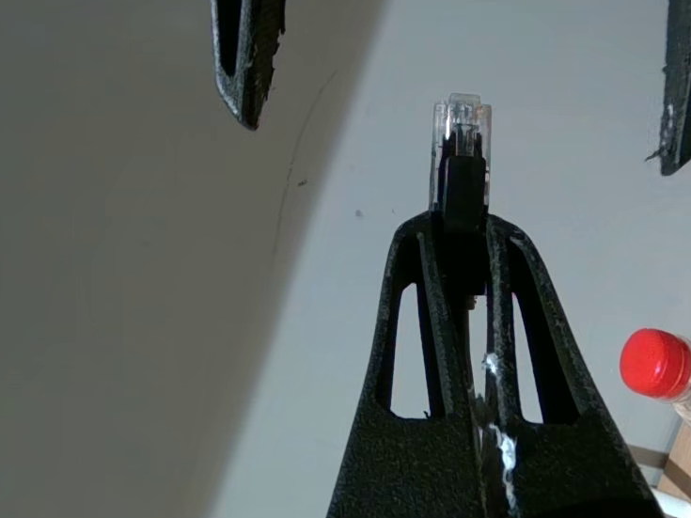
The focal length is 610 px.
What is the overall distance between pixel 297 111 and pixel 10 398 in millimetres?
296

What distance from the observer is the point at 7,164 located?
1.460ft

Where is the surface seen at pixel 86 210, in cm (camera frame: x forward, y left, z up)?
(45.5, 18.2, 3.5)

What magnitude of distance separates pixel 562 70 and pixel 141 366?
396 millimetres

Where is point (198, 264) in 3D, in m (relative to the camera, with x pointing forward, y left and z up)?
(0.466, 0.106, -0.004)

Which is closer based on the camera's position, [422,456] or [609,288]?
[422,456]

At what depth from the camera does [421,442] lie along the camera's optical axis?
0.261 ft

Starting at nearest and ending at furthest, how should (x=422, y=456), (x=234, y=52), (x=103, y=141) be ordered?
1. (x=422, y=456)
2. (x=234, y=52)
3. (x=103, y=141)

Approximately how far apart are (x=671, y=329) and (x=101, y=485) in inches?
18.85

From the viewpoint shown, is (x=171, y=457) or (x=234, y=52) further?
(x=171, y=457)

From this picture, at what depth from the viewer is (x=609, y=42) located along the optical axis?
1.528 feet

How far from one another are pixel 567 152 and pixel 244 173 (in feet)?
0.830

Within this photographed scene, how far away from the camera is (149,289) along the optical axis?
465 mm

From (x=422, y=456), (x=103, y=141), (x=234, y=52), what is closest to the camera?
(x=422, y=456)

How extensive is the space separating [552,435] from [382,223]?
39.6 centimetres

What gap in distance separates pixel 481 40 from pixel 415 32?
5.2 centimetres

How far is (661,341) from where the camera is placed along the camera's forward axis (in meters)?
0.283

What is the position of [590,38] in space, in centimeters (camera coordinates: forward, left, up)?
(46.4, -19.6, 17.6)

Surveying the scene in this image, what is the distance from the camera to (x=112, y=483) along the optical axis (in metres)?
0.479

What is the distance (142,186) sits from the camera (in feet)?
1.496

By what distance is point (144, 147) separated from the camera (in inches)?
17.83

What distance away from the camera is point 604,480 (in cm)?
7.2
